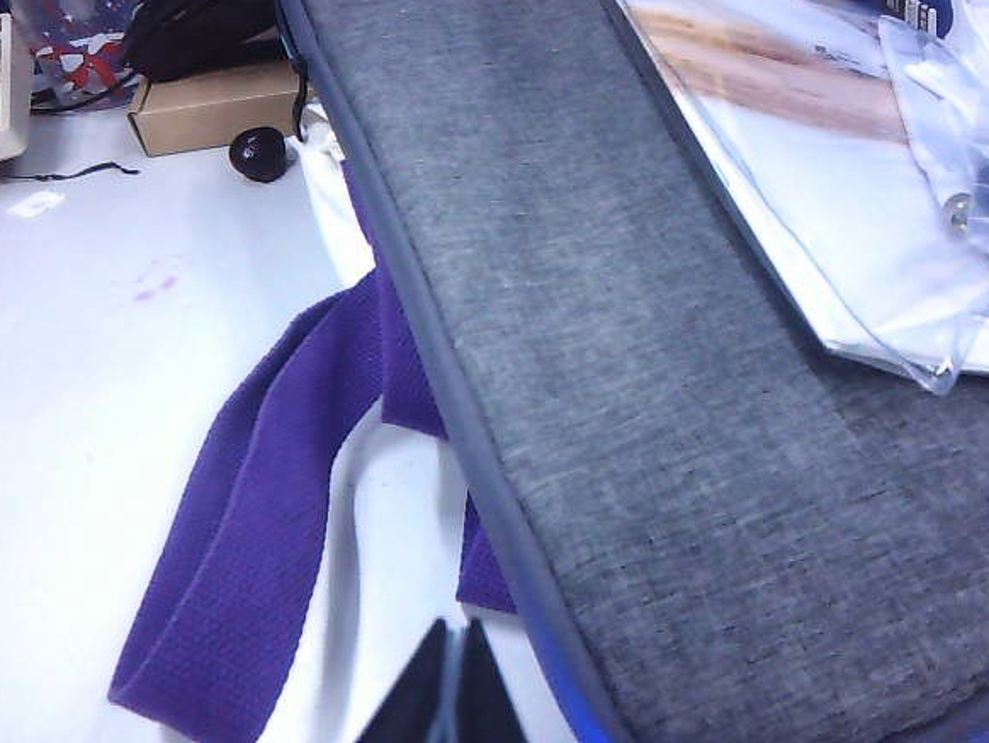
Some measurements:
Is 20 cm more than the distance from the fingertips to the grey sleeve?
Yep.

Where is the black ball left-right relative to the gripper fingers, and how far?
Left: 14.1 cm.

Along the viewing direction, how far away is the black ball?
41.2 cm.

